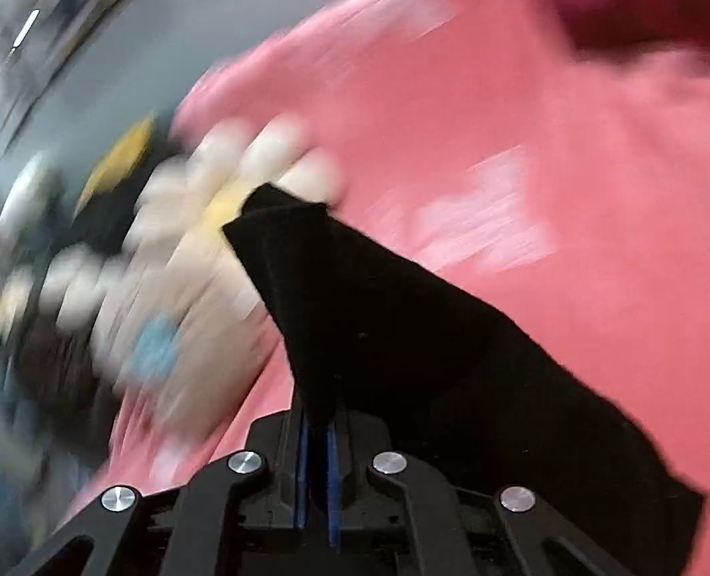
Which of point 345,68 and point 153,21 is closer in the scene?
point 345,68

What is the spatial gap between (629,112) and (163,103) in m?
1.363

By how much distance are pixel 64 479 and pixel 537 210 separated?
2034 mm

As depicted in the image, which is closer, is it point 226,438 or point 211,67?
point 226,438

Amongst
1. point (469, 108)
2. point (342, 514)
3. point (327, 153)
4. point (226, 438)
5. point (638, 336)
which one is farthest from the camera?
point (327, 153)

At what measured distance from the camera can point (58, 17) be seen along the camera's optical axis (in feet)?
3.441

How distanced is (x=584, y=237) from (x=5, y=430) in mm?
2233

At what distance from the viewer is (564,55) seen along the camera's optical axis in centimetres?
62.1

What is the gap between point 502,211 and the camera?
664 millimetres

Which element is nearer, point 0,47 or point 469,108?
point 469,108

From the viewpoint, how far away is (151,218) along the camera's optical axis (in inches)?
35.35

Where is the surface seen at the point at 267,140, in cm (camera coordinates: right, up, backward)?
(-21.0, 36.1, -95.3)

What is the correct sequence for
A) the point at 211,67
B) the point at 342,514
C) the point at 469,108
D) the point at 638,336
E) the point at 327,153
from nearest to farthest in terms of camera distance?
1. the point at 342,514
2. the point at 638,336
3. the point at 469,108
4. the point at 327,153
5. the point at 211,67

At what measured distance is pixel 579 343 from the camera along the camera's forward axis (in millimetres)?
412

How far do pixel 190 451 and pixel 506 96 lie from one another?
86.1cm

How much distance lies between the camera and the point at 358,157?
34.77 inches

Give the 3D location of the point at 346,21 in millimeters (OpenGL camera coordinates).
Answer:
(-7, 605, -807)

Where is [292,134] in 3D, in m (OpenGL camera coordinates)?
(-0.146, 0.367, -0.936)

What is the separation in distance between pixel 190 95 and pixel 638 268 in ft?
3.832

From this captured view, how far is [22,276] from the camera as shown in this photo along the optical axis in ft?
5.600

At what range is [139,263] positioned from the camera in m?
0.766

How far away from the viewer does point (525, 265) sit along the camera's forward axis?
0.563 meters

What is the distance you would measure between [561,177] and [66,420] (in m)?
1.226
